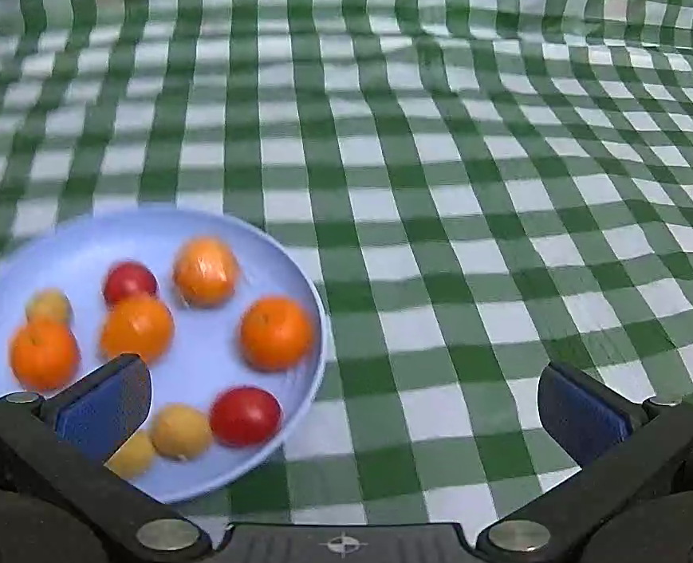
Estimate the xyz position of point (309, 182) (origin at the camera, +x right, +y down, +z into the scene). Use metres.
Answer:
(-0.026, -0.071, 0.425)

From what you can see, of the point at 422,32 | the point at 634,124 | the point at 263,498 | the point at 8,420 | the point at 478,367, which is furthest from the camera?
the point at 422,32

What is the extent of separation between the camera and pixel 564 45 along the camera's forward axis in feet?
2.094

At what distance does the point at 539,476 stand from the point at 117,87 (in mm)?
464

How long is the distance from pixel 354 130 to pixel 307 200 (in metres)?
0.092

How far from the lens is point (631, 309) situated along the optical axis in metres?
0.358

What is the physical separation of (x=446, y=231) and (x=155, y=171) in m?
0.214

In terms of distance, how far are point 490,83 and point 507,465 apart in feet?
1.303

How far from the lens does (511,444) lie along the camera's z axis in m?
0.288

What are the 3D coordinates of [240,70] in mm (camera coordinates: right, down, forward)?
(-99, -194, 523)

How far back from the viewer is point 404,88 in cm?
52.8

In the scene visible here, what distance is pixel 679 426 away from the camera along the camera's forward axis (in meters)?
0.079

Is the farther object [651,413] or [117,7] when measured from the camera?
[117,7]

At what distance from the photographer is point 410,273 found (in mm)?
373

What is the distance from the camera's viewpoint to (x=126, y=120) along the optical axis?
0.460 metres

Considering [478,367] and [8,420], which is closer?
[8,420]

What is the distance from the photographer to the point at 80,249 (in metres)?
0.343

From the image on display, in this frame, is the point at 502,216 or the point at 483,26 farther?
the point at 483,26

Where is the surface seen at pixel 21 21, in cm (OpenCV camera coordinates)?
(-36.6, -28.3, 55.1)

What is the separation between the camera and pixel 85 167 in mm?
418

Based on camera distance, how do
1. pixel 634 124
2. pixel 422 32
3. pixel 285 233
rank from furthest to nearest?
pixel 422 32 → pixel 634 124 → pixel 285 233

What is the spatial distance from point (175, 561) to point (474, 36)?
2.168 feet

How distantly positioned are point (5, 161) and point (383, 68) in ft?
1.148
